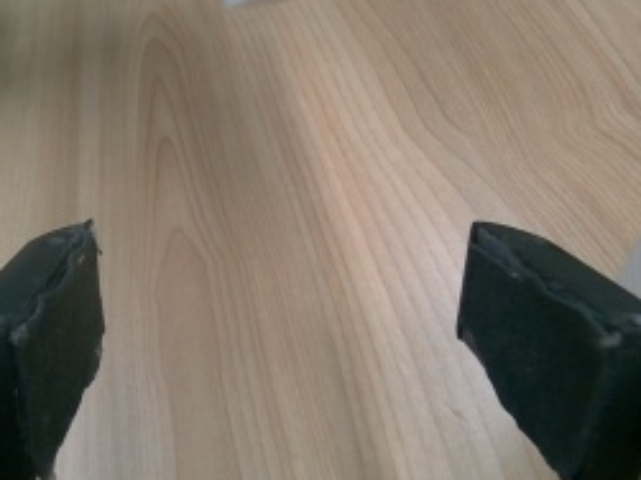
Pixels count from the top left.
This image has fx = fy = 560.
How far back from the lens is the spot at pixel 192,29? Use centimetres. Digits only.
31.7

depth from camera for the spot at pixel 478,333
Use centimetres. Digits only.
9.9

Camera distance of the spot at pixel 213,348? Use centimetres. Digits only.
20.0

